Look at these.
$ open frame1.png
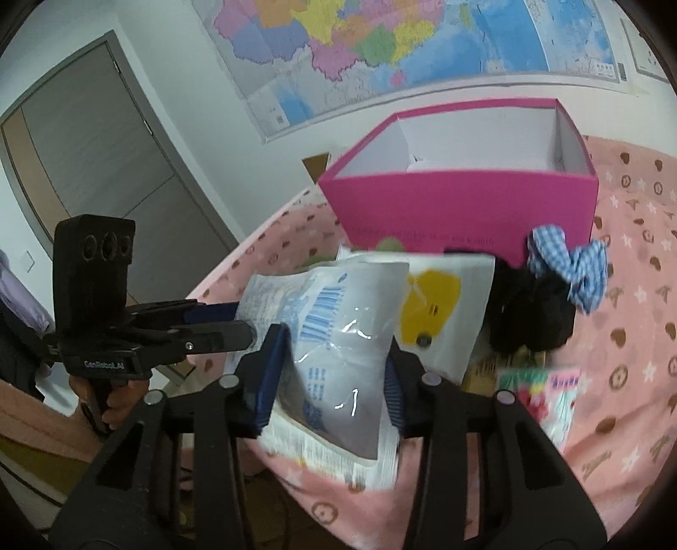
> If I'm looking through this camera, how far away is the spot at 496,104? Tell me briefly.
Somewhere near 25.7 centimeters.
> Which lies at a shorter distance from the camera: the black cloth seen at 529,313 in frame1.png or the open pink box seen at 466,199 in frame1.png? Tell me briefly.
Going with the black cloth.
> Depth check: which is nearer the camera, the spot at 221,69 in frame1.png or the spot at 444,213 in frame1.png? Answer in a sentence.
The spot at 444,213 in frame1.png is closest.
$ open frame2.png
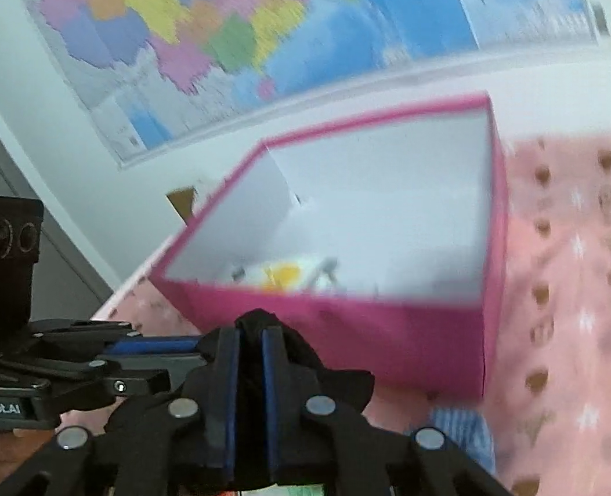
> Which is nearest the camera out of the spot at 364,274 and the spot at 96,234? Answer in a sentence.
I'd say the spot at 364,274.
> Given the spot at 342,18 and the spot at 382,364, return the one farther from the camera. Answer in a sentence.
I'd go with the spot at 342,18.
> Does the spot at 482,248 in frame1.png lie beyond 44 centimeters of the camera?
No
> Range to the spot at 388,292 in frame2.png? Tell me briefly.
30.2 centimeters.
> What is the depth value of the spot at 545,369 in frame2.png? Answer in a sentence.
The depth is 18.8 centimeters.
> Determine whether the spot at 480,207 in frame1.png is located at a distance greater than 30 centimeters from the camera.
No
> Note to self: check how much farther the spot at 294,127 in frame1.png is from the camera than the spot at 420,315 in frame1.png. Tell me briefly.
By about 45.3 centimeters.
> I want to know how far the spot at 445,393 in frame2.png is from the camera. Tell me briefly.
About 21.5 centimeters from the camera.
